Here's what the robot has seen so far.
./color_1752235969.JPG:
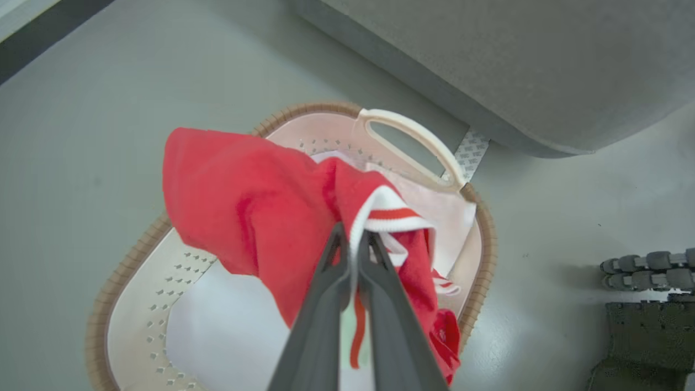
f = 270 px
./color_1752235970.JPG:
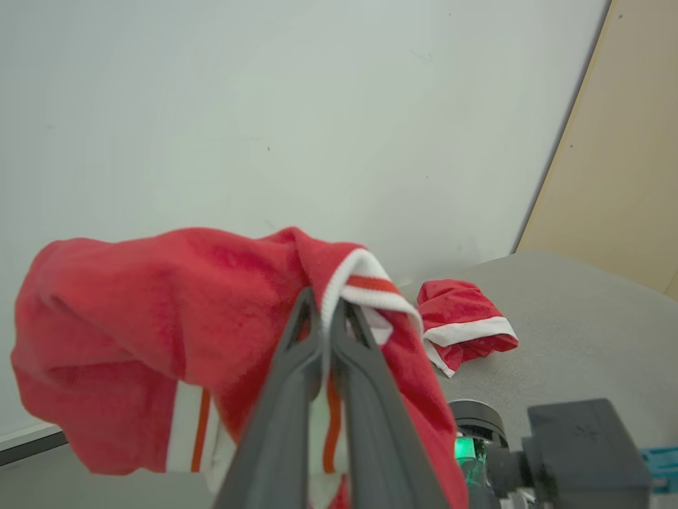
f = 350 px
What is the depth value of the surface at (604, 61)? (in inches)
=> It's roughly 53.1 inches from the lens.
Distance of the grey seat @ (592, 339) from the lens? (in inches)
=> I'd estimate 26.6 inches.
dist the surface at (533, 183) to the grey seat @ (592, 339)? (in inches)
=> approx 46.0 inches
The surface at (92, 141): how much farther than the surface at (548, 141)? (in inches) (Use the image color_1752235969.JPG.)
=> The gap is 2.1 inches.
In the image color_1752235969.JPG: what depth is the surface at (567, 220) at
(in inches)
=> That's 16.4 inches.
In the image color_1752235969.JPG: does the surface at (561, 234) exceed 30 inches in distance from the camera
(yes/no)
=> no
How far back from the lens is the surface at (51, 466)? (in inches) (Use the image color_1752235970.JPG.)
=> I'd say 23.2 inches.
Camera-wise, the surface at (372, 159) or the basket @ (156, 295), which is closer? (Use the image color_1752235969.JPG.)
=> The basket @ (156, 295), by the look of it.
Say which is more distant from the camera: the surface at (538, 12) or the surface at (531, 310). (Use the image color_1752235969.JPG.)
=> The surface at (531, 310) is the farther one.
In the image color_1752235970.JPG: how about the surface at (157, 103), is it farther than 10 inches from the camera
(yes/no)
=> yes
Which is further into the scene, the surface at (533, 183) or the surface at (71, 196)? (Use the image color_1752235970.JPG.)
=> The surface at (533, 183), I'd say.
